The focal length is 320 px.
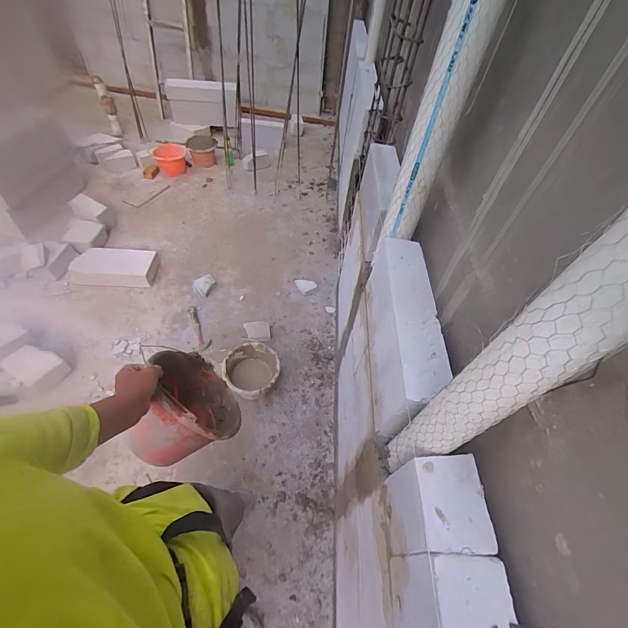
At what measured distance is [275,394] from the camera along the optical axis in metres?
1.513

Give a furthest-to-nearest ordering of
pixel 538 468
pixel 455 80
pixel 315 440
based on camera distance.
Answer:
pixel 315 440
pixel 455 80
pixel 538 468

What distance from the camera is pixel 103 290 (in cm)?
181.8

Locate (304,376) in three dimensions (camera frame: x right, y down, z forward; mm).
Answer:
(-46, 308, 1597)

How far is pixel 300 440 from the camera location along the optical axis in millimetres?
1394

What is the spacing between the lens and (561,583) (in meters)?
0.394

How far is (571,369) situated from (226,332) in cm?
159.2

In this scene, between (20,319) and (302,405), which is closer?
(302,405)

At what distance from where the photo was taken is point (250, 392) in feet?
4.396

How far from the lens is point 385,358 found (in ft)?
2.442

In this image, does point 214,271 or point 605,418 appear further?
point 214,271

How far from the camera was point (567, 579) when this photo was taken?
38.5 cm

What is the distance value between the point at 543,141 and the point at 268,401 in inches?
52.11

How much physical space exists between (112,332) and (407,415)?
1.638m

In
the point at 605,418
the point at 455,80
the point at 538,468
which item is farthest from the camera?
the point at 455,80

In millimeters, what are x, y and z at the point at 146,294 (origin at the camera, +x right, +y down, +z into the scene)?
(-955, -111, 1832)

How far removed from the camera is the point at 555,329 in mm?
297

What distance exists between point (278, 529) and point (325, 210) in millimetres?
2090

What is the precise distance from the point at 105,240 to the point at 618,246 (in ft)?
7.791

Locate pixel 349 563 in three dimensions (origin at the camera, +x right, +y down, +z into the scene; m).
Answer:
(0.097, 0.683, 0.881)

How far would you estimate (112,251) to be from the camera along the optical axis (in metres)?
1.882

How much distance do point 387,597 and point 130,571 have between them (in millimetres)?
520

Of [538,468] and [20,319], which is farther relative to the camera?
[20,319]
